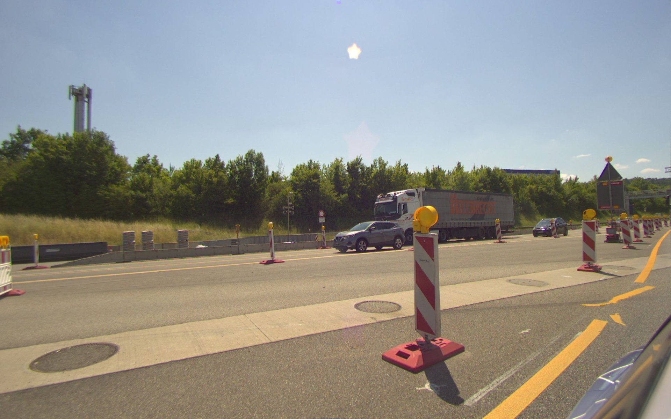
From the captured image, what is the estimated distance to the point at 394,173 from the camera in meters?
56.5

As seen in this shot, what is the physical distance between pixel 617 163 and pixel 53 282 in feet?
88.3

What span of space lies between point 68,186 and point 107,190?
5.81m

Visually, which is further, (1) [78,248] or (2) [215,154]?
(2) [215,154]

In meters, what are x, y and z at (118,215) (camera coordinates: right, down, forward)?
(-26.24, 1.18, 42.97)

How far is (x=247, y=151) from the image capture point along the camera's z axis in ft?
171

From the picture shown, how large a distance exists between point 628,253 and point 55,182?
52.3 metres

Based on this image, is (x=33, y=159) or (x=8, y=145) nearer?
(x=33, y=159)

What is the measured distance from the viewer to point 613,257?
10991 millimetres

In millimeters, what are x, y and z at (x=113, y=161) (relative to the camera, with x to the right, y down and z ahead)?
(-28772, -5662, 45782)

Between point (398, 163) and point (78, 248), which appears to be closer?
point (78, 248)

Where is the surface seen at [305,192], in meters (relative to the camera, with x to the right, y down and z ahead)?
(-4.14, -2.05, 55.66)

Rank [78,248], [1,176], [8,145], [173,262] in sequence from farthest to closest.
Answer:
[8,145] → [1,176] → [78,248] → [173,262]

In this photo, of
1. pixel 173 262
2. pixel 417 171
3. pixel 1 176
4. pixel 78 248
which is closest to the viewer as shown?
pixel 173 262

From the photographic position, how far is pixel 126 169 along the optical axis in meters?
51.7

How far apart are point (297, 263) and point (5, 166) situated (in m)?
50.0

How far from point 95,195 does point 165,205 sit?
7.99 metres

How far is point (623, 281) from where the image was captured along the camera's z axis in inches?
287

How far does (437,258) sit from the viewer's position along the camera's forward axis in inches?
506

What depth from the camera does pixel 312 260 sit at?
13423mm

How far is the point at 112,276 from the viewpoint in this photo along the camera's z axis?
34.3ft

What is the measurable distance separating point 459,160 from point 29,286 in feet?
221

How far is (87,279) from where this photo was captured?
976 cm
